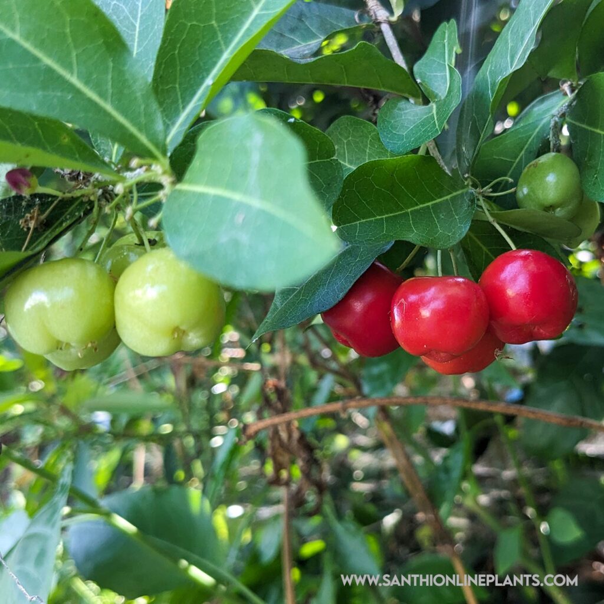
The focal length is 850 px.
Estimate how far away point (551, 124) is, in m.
0.210
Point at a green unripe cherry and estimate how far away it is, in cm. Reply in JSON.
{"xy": [63, 312], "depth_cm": 16.9}
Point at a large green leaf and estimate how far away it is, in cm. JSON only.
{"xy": [332, 71], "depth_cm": 20.4}
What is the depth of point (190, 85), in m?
0.173
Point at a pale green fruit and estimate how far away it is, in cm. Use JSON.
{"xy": [166, 305], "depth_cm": 16.3}
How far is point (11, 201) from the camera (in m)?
0.186
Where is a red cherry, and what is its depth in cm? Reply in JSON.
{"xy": [439, 317], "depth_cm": 17.7}
